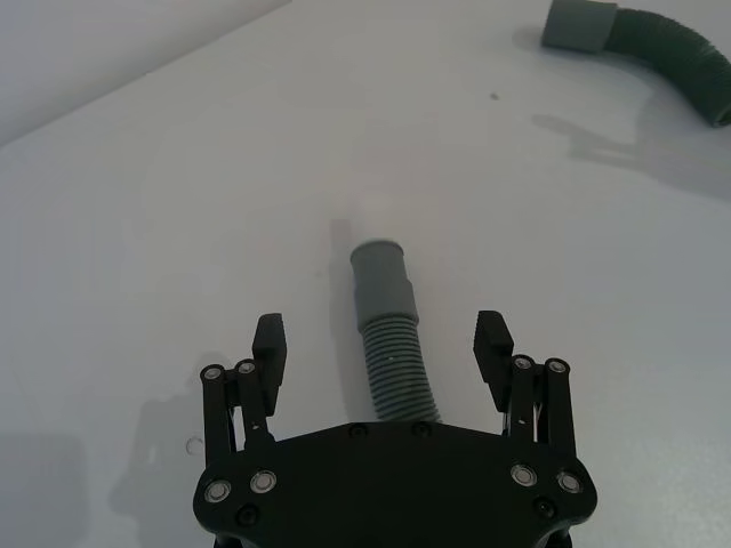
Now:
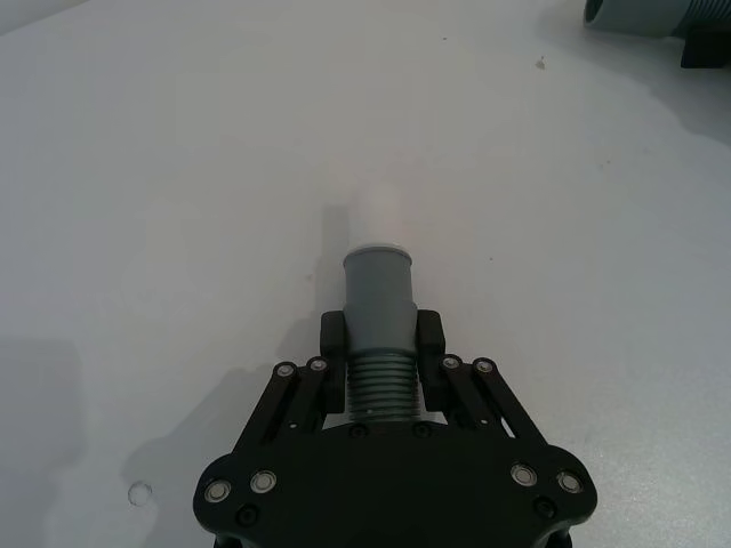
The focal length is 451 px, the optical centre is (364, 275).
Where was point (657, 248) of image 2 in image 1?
[601, 232]
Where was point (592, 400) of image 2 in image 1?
[552, 354]
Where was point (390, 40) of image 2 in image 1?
[369, 88]
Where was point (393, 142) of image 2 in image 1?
[376, 166]
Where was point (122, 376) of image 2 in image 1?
[175, 353]
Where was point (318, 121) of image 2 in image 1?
[315, 155]
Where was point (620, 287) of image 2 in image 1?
[572, 265]
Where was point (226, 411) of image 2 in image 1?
hidden
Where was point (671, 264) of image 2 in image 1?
[614, 244]
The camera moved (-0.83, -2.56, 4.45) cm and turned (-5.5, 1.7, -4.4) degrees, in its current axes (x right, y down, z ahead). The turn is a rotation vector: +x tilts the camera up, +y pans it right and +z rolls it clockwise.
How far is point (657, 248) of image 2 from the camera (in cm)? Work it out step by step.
In image 1: (601, 232)
Lens distortion: small
Corrected for the turn = (601, 232) rotated by (5.5, -1.7, 4.4) degrees = (591, 207)
Shift in x = 591 - 657 = -66 px
Pixels from centre = 591 - 364 = 227 px
Depth = (focal length * move right - pixels from centre * move ahead) / shift = (451 * (-0.83) - 227 * 4.45) / (-66) = (-374.33 - 1010.15) / (-66) = -1384.48 / (-66) = 21.0 cm
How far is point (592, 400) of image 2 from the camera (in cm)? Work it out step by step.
In image 1: (552, 354)
Lens distortion: small
Corrected for the turn = (552, 354) rotated by (5.5, -1.7, 4.4) degrees = (529, 323)
Shift in y = 323 - 400 = -77 px
Pixels from centre = 323 - 275 = 48 px
Depth = (focal length * move down - pixels from centre * move ahead) / shift = (451 * (-2.56) - 48 * 4.45) / (-77) = (-1154.56 - 213.6) / (-77) = -1368.16 / (-77) = 17.8 cm
